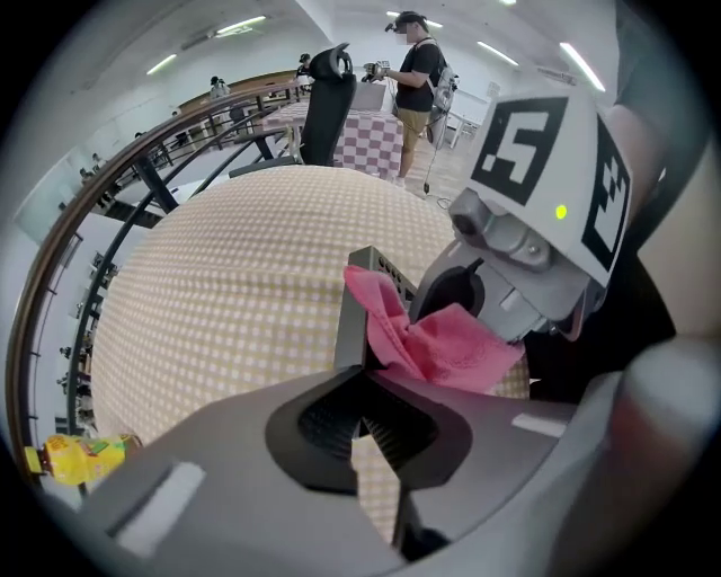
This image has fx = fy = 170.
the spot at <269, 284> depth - 0.23 m.
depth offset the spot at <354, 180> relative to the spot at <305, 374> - 0.21 m.
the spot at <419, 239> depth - 0.32 m.
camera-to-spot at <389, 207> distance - 0.36 m.
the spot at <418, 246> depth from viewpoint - 0.31 m.
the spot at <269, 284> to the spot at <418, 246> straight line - 0.27 m.
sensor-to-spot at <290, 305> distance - 0.23 m.
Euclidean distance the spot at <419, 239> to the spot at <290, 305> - 0.27 m.
